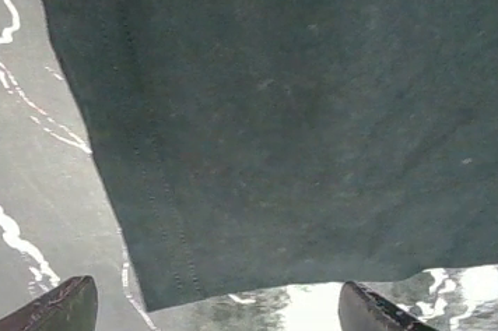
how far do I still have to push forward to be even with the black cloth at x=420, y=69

The along-axis distance from the fingertips to the black cloth at x=420, y=69 works out to 5.5 cm.

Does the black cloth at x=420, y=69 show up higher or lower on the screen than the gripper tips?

The black cloth at x=420, y=69 is higher in the picture.

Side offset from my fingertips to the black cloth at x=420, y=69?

Lining my fingers up with the black cloth at x=420, y=69 takes a sideways move of 5.8 cm to the right.

